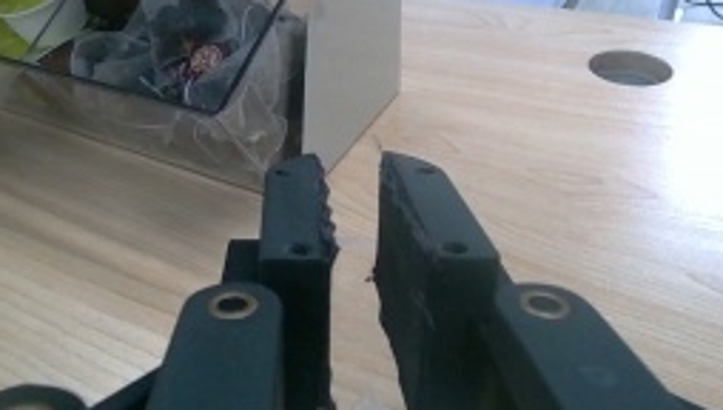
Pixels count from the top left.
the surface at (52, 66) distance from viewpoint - 0.304 metres
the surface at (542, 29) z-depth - 0.468 metres
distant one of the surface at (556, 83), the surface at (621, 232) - The surface at (556, 83)
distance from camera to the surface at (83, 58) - 0.307 metres
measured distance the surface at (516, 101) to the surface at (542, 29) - 0.109 metres
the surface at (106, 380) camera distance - 0.238 metres
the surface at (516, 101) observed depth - 0.391 metres
